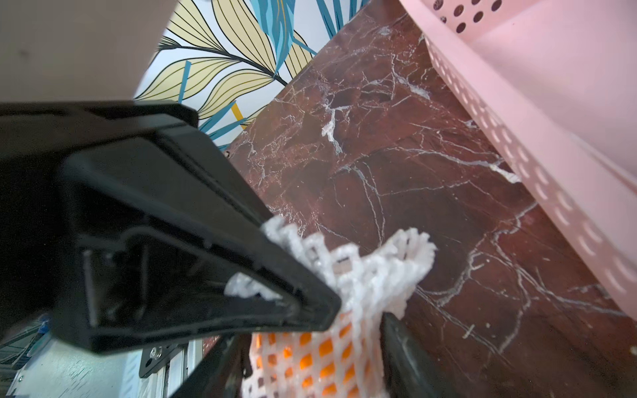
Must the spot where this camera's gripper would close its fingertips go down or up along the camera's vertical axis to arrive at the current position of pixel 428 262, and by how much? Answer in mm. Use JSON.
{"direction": "up", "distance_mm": 26}

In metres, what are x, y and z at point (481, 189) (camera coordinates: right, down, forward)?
(0.120, -0.004, 0.158)

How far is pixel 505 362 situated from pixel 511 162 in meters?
0.107

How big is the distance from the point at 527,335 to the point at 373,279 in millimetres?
103

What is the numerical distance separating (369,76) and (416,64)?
64 mm

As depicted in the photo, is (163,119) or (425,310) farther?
(425,310)

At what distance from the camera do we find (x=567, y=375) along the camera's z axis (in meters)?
0.101

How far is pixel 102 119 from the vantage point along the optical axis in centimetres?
6.5

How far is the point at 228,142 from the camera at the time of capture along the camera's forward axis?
1.840 feet

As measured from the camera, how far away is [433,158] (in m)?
0.193

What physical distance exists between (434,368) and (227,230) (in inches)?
2.78

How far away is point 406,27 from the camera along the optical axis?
315 millimetres

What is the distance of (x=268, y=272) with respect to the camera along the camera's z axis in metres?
0.070

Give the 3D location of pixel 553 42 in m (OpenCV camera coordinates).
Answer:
(0.192, -0.114, 0.177)

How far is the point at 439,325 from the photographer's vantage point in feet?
0.443

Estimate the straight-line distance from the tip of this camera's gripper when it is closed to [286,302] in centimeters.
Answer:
2.7

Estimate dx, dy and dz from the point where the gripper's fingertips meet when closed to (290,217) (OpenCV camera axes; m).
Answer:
(-0.026, -0.028, 0.164)

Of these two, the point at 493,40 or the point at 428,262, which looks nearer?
the point at 428,262

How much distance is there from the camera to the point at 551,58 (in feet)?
0.566

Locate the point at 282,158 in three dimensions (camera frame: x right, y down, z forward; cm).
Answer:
(-4.4, -5.2, 33.3)

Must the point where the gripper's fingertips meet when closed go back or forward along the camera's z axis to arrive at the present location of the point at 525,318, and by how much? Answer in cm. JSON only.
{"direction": "forward", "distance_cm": 2.1}

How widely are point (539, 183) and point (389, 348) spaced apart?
0.113 m

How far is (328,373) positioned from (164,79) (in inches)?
21.58

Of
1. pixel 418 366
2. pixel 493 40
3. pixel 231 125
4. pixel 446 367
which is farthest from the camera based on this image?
pixel 231 125

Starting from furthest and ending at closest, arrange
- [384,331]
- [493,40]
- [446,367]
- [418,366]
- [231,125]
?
1. [231,125]
2. [493,40]
3. [446,367]
4. [384,331]
5. [418,366]

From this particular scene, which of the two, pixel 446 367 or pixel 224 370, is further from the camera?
pixel 446 367

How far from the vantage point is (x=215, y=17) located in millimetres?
425
